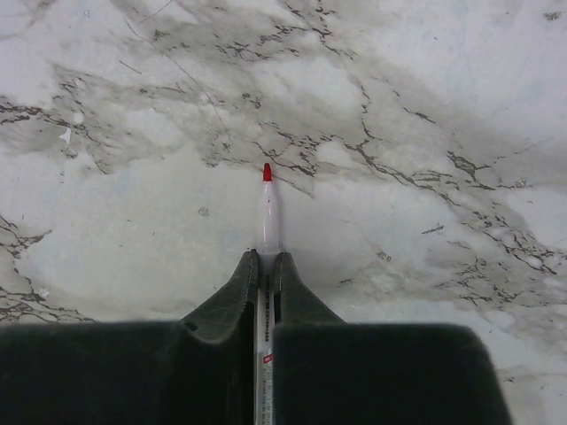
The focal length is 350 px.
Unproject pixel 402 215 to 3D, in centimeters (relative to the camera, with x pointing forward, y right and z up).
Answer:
(14.5, 4.9, 0.0)

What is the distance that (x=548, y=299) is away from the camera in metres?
0.150

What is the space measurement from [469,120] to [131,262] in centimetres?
15.5

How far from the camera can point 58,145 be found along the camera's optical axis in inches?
5.74

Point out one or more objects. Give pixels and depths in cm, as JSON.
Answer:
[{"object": "whitish pen", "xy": [267, 212], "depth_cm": 14.6}]

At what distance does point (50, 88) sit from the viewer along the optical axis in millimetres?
141

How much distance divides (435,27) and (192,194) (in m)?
0.115

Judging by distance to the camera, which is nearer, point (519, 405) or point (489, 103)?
point (489, 103)

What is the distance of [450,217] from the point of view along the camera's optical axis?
0.144 meters

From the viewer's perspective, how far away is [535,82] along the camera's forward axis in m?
0.131

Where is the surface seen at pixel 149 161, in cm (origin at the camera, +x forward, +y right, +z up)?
(14.5, -5.7, 2.2)

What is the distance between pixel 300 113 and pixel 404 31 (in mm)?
49

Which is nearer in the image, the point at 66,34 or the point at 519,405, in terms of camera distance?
the point at 66,34

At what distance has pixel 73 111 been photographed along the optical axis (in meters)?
0.142

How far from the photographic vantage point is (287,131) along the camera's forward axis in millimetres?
140

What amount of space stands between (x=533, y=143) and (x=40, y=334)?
0.164 meters

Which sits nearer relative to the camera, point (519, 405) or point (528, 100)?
point (528, 100)

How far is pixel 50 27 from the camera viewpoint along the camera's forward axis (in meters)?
0.135
